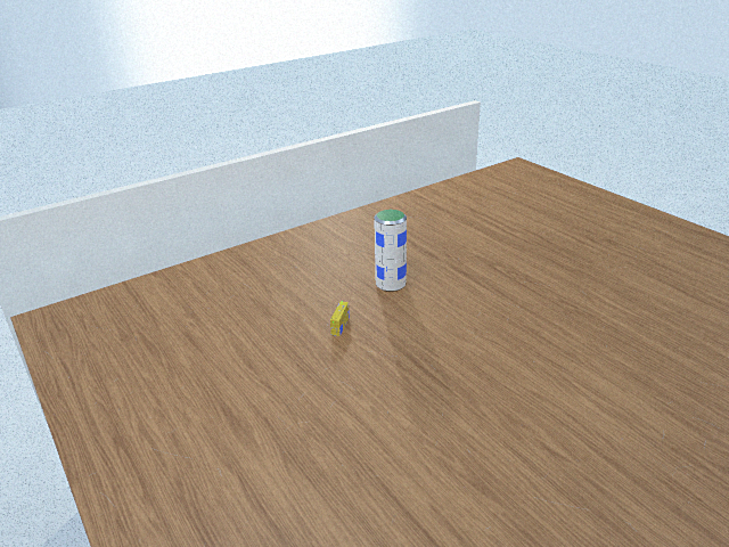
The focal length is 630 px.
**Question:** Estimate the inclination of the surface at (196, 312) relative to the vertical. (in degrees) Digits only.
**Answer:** 90

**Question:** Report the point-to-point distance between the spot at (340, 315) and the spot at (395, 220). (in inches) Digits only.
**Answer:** 7

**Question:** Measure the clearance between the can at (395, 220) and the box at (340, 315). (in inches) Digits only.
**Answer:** 4

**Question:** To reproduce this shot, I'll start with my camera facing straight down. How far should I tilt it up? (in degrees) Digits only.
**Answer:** 59

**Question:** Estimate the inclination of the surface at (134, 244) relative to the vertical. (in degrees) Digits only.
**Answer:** 0

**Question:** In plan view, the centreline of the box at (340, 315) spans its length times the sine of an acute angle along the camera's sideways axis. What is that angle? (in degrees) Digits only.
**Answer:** 16

